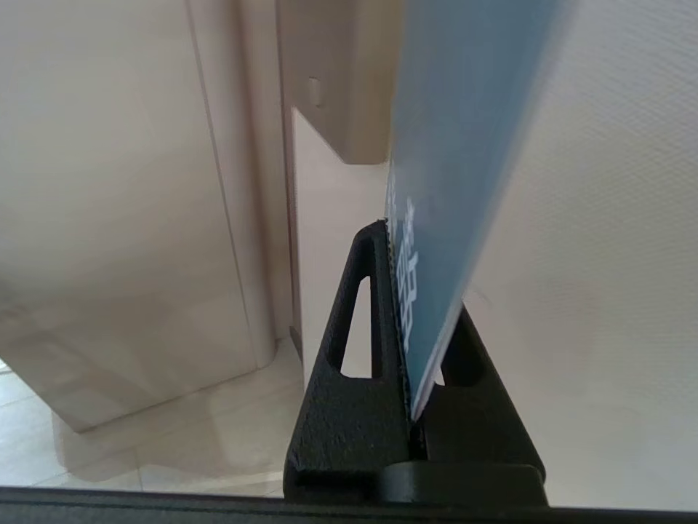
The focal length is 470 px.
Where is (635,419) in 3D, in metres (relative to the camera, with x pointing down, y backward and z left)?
(0.049, -0.144, -0.088)

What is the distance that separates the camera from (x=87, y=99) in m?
0.543

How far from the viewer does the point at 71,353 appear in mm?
802

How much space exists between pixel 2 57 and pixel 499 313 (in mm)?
560

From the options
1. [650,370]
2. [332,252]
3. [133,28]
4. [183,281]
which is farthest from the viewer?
[183,281]

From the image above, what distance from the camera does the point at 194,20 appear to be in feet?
1.773

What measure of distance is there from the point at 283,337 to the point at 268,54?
634 mm

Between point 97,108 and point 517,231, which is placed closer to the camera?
point 517,231

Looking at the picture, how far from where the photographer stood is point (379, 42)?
0.186m

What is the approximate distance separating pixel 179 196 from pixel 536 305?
0.620m

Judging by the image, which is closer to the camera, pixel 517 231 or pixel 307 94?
pixel 517 231

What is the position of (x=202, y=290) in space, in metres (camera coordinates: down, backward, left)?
(0.052, -0.839, 0.263)

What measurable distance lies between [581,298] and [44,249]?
699mm

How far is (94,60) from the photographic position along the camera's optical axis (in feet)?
1.706

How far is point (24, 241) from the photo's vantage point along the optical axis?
2.042ft

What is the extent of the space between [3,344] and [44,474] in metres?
0.365

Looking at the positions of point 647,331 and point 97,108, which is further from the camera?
point 97,108

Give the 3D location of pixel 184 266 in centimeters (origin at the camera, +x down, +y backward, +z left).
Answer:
(0.8, -78.4, 27.6)

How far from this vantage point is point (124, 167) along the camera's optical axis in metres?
0.619

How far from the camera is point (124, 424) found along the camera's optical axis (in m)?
0.993

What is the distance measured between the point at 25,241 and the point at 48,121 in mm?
181

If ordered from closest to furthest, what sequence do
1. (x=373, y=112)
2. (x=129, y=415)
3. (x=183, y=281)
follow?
(x=373, y=112), (x=183, y=281), (x=129, y=415)

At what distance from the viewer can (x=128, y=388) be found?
936 millimetres
